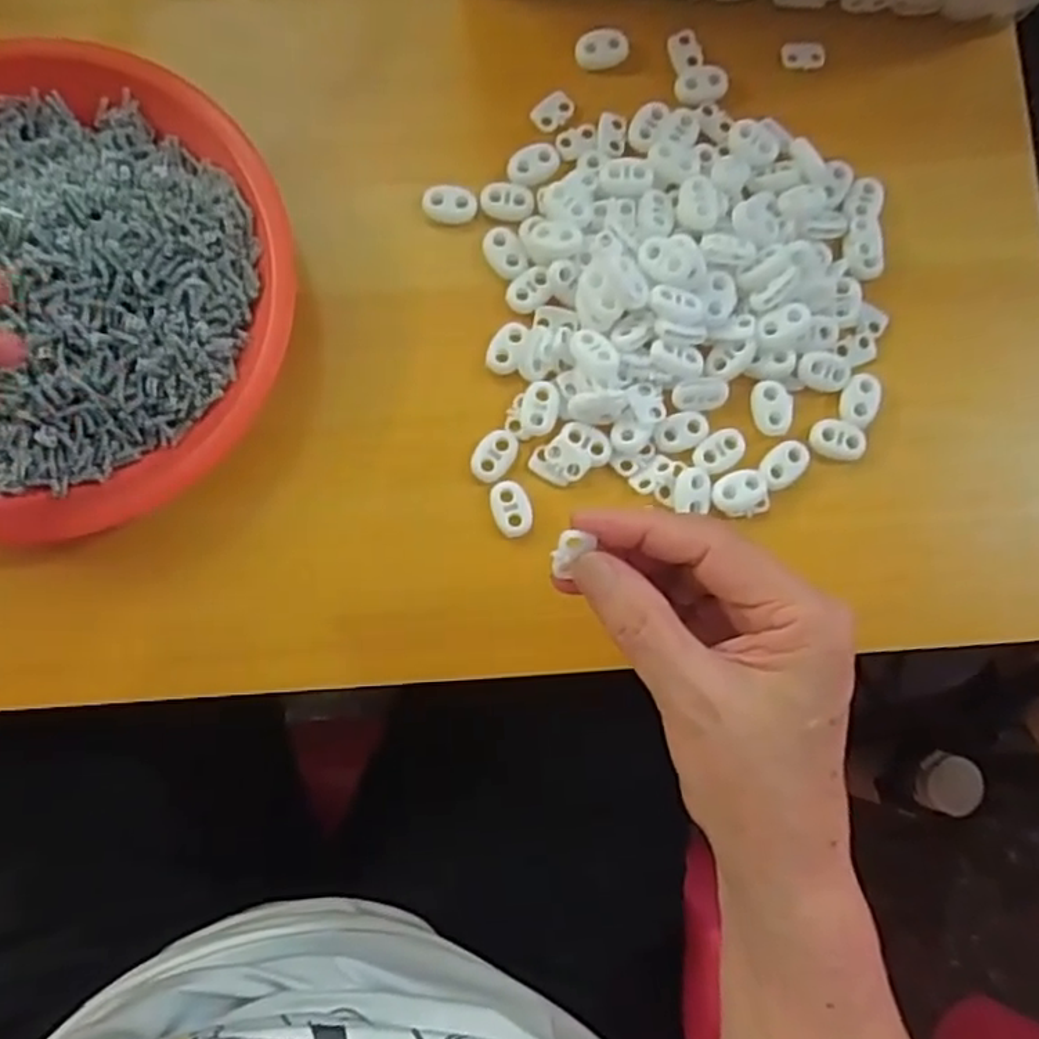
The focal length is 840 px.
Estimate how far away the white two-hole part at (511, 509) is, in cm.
33.3
